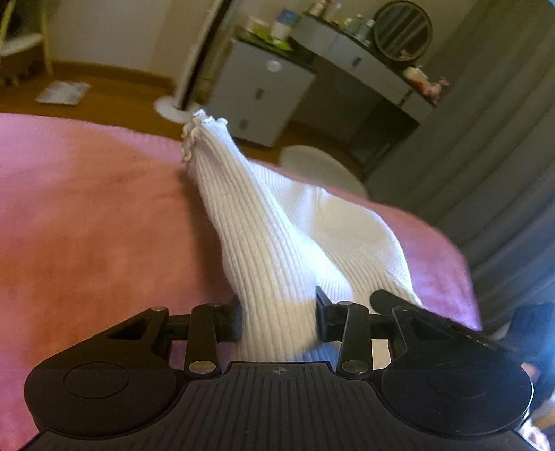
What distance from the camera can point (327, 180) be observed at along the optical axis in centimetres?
148.4

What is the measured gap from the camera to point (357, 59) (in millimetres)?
988

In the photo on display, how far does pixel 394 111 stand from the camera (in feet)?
5.004

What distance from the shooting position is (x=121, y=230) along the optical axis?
8.21 inches

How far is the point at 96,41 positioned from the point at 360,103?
5.898 ft

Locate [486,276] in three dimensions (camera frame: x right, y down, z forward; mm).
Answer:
(940, 214, 882)

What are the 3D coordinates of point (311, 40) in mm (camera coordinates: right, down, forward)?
(152, -850, 945)

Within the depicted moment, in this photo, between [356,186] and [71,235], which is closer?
[71,235]

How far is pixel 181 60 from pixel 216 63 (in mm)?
373

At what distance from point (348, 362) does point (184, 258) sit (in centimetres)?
19.4

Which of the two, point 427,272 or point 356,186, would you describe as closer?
point 427,272

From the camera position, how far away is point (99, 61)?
1060 mm

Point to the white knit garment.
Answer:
(278, 243)

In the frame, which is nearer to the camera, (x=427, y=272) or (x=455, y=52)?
(x=427, y=272)

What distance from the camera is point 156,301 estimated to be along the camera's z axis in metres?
0.189

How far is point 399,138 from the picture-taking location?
4.822ft

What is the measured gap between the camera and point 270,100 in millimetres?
1119

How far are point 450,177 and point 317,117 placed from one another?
3.238 ft
